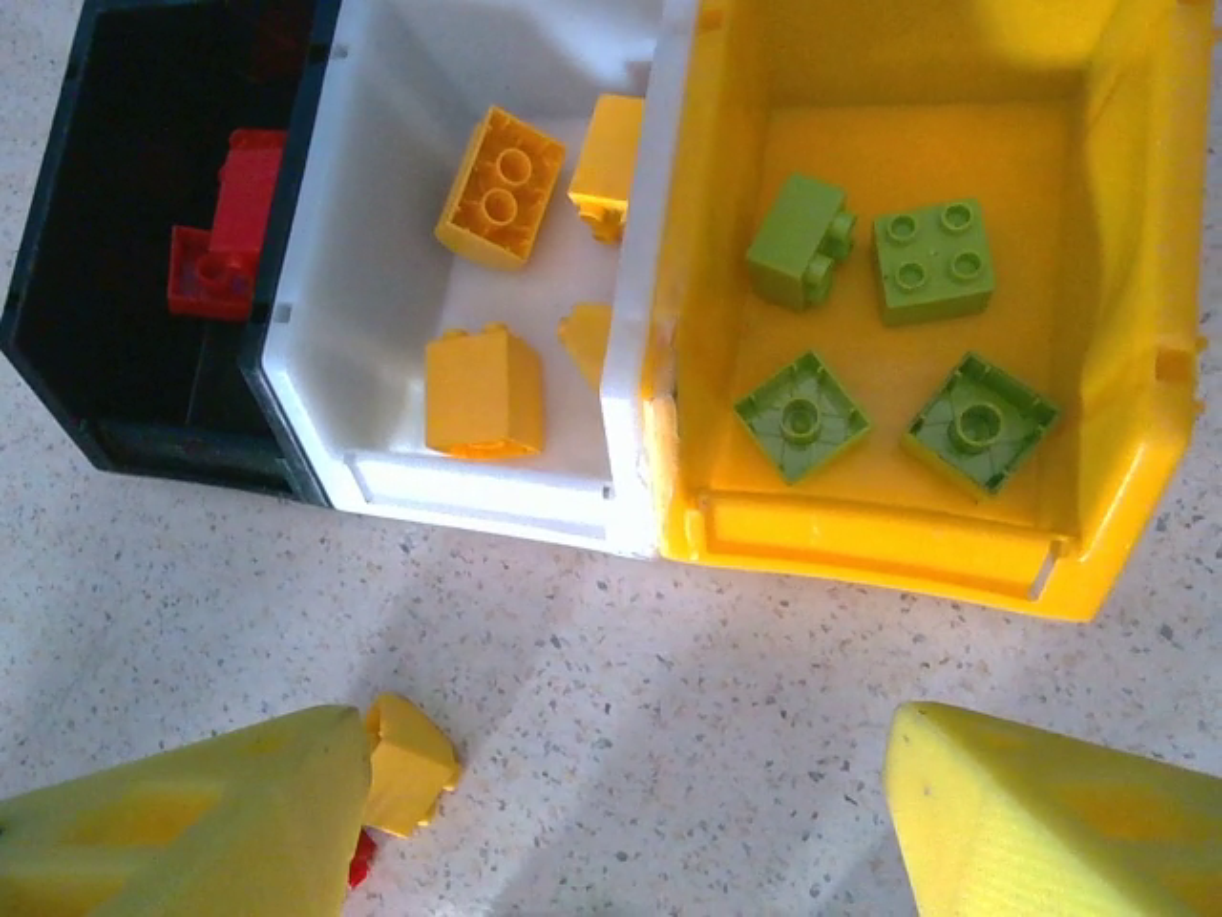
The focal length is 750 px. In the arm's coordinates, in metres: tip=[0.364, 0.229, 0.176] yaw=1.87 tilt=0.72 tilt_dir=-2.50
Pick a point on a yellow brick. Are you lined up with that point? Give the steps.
Yellow brick: pixel (485, 377)
Spot straight below the gripper: (764, 672)
Offset right in the picture ≈ -0.085 m
Offset up in the picture ≈ 0.098 m
Picture right, in the arm's axes = (cos(yaw), sin(yaw)) = (cos(1.87), sin(1.87)) = (-0.295, 0.956)
Picture up, in the arm's axes = (-sin(yaw), cos(yaw)) = (-0.956, -0.295)
Move = offset right × picture right + offset up × picture up = -0.085 × (-0.295, 0.956) + 0.098 × (-0.956, -0.295) = (-0.069, -0.110) m
New position = tip + move = (0.364, 0.229) + (-0.069, -0.110) = (0.295, 0.119) m
Length of the move = √((-0.069)² + (-0.110)²) = 0.130 m
Lined up (within 0.02 m)? 0.130 ≥ 0.02, so no
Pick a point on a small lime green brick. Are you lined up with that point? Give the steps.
Small lime green brick: pixel (804, 237)
Spot straight below the gripper: (764, 672)
Offset right in the picture ≈ 0.023 m
Offset up in the picture ≈ 0.131 m
Picture right, in the arm's axes = (cos(yaw), sin(yaw)) = (cos(1.87), sin(1.87)) = (-0.295, 0.956)
Picture up, in the arm's axes = (-sin(yaw), cos(yaw)) = (-0.956, -0.295)
Move = offset right × picture right + offset up × picture up = 0.023 × (-0.295, 0.956) + 0.131 × (-0.956, -0.295) = (-0.132, -0.017) m
New position = tip + move = (0.364, 0.229) + (-0.132, -0.017) = (0.232, 0.212) m
Length of the move = √((-0.132)² + (-0.017)²) = 0.133 m
Lined up (within 0.02 m)? 0.133 ≥ 0.02, so no
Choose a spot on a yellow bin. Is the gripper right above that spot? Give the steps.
Yellow bin: pixel (1054, 113)
Spot straight below the gripper: (764, 672)
Offset right in the picture ≈ 0.104 m
Offset up in the picture ≈ 0.178 m
Picture right, in the arm's axes = (cos(yaw), sin(yaw)) = (cos(1.87), sin(1.87)) = (-0.295, 0.956)
Picture up, in the arm's axes = (-sin(yaw), cos(yaw)) = (-0.956, -0.295)
Move = offset right × picture right + offset up × picture up = 0.104 × (-0.295, 0.956) + 0.178 × (-0.956, -0.295) = (-0.201, 0.047) m
New position = tip + move = (0.364, 0.229) + (-0.201, 0.047) = (0.163, 0.276) m
Length of the move = √((-0.201)² + 0.047²) = 0.206 m
Lined up (within 0.02 m)? 0.206 ≥ 0.02, so no
